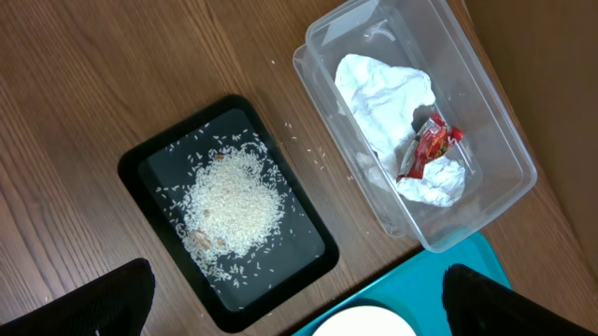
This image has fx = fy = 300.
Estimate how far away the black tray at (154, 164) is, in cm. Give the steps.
Actual span ≈ 28.9 cm
Edges: (175, 125), (287, 298)
Apparent span = √((287 − 175)² + (298 − 125)²) = 206 px
Depth = focal length × actual span / apparent span = 300 × 28.9 / 206 = 42.1 cm
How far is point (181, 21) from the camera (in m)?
0.421
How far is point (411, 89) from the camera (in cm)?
44.5
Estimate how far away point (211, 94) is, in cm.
42.5
